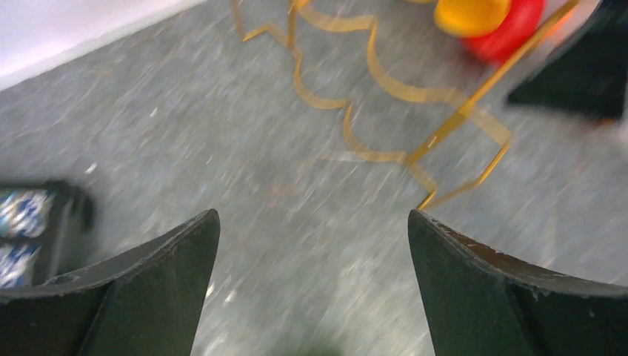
d(pixel (509, 339), pixel (386, 254)) (mm): 331
sensor-to-pixel (509, 339) distance (mm): 71
pixel (181, 97) observed depth (mm): 419
distance camera to pixel (181, 182) (mm): 387
